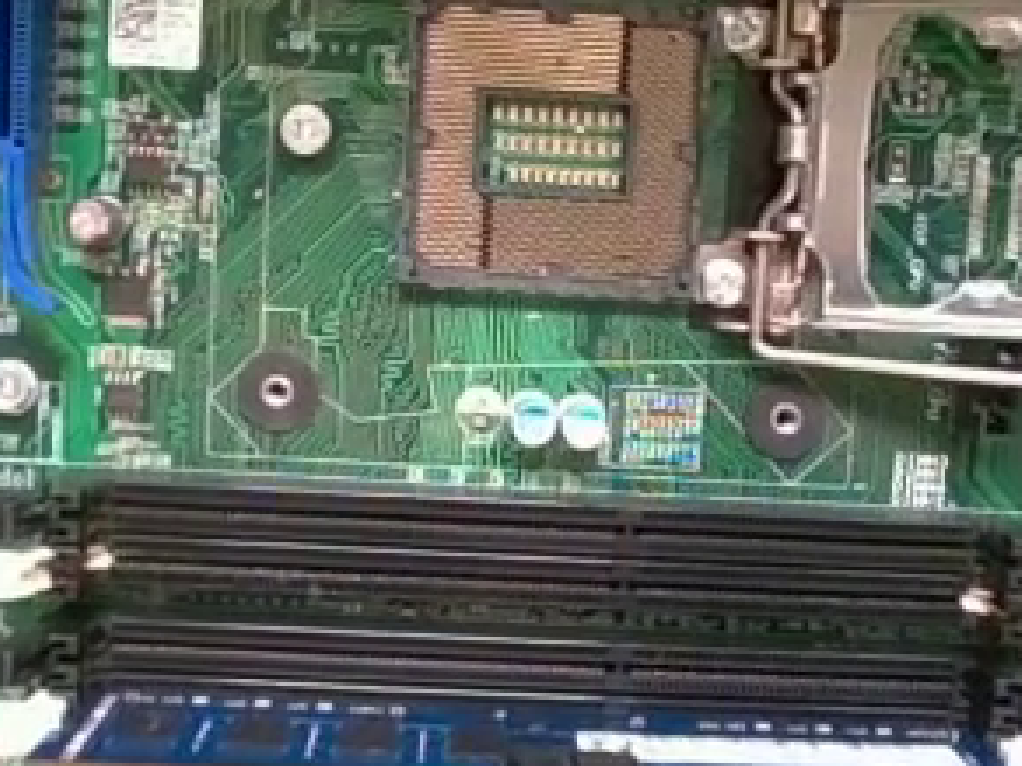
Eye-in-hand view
In top-left-origin pixel coordinates, would checking whether the y of the CPU socket is below the y of the ram numerically return true? Return JSON.

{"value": "yes"}

For a person facing the camera, which one is on their left, the CPU socket or the ram? Return JSON.

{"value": "the CPU socket"}

If the arm was aimed at the CPU socket but stopped at the ram, on which side of its target did it miss, right or left? Return JSON.

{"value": "left"}

If this photo were placed immediately to the right of another photo, would the green motherboard at (267, 313) be closer to the join than to this photo's outer edge? Return JSON.

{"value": "yes"}

